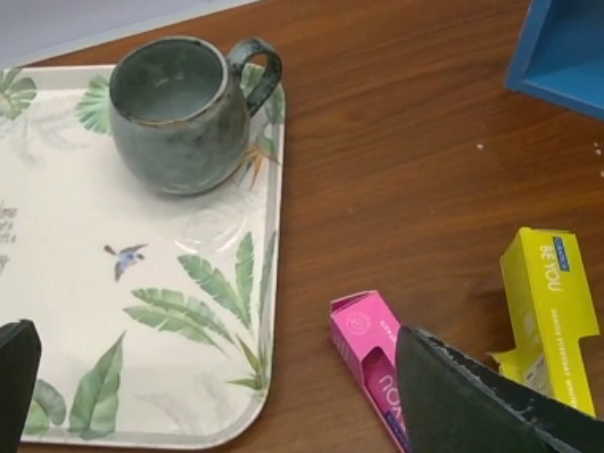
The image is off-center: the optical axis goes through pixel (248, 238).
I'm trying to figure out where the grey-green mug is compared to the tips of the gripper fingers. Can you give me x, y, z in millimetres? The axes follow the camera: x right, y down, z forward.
(-38, -131, 288)
